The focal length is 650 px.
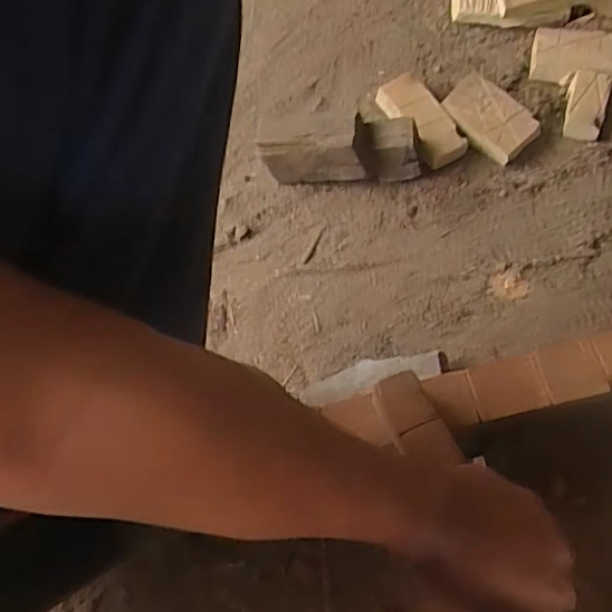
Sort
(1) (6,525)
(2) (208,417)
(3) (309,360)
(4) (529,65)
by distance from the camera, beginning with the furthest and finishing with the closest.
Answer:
(4) (529,65) → (3) (309,360) → (1) (6,525) → (2) (208,417)

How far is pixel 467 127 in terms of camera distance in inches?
25.29

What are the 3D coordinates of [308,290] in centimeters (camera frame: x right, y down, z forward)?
(0.3, -1.4, 59.8)

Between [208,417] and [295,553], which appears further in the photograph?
[295,553]

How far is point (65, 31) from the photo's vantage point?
20.2 cm

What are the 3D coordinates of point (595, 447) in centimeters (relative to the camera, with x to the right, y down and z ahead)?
(23.2, 11.3, 51.9)

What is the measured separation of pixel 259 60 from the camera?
2.287ft

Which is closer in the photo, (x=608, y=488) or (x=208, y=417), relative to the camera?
(x=208, y=417)

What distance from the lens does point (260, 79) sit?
0.687 m

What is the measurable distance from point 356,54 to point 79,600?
22.99 inches

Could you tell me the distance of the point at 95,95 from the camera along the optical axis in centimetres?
23.6

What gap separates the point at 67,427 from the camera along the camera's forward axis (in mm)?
189

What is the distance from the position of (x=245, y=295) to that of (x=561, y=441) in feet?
0.983

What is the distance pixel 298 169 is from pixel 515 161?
215 mm

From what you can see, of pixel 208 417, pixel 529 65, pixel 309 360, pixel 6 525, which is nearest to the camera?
pixel 208 417

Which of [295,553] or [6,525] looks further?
[295,553]

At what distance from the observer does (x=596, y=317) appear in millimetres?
565

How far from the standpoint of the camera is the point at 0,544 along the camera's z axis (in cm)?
36.5

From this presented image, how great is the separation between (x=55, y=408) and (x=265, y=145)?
446 mm

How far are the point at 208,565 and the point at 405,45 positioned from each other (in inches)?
21.83

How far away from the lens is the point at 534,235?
60.6cm

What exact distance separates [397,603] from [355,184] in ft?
1.232

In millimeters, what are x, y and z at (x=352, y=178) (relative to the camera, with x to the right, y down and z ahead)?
(44, -122, 617)
